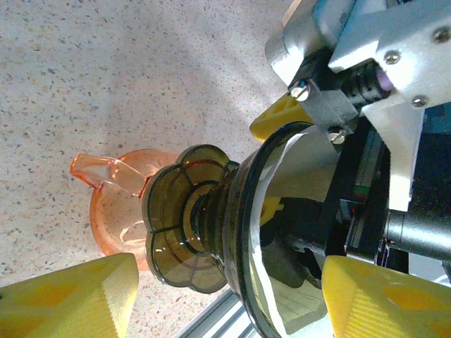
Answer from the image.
From the camera's view, which way should the orange cup located at x=116, y=211 not be slid if it is meant to get closer to the dripper located at x=187, y=225 sideways: right or left?
left
Suppose the orange cup located at x=116, y=211 and the dripper located at x=187, y=225 swapped spots. In the image, which side of the orange cup located at x=116, y=211 would the dripper located at x=187, y=225 then be on: left or right?
left
